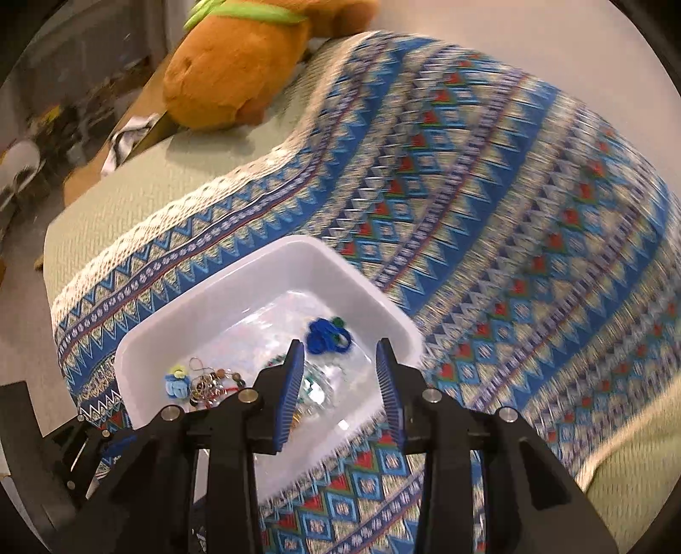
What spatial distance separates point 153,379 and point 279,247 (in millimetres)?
225

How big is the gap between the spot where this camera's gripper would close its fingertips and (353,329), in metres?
0.187

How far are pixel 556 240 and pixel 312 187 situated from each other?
361 millimetres

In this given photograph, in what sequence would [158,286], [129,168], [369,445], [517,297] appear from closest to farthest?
[369,445], [517,297], [158,286], [129,168]

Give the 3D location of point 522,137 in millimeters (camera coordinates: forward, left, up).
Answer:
(210, -212, 168)

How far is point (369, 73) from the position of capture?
30.0 centimetres

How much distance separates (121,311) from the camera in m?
0.265

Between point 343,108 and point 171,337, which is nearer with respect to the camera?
point 171,337

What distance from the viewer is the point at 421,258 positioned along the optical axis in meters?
0.331

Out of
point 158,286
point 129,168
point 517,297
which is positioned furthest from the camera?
point 129,168

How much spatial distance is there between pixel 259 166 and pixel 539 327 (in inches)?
18.89

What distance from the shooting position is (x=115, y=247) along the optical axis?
27.9 centimetres

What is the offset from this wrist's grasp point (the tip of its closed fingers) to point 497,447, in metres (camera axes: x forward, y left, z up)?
(-0.076, -0.045, -0.011)

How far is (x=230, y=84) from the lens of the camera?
26.9cm

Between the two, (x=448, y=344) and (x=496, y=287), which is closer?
(x=496, y=287)

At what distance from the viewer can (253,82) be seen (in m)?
0.286

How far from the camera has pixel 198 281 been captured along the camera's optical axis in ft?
1.023

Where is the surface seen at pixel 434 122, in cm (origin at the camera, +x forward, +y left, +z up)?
(27.1, -12.3, 20.4)

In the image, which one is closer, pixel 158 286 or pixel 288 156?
pixel 158 286

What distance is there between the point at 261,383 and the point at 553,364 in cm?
35.8

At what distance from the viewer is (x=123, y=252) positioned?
282 mm

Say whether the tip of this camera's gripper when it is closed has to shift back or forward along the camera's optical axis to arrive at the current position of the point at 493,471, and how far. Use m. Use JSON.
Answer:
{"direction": "back", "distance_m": 0.080}

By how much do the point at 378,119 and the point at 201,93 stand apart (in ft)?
0.861

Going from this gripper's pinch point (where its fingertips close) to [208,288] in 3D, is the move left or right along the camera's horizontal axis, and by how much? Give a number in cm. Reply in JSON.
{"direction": "left", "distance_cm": 14.3}

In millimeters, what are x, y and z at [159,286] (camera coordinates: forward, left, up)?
(296, 243, -4)

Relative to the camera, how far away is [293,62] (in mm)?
327

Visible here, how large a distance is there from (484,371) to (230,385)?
31.6 centimetres
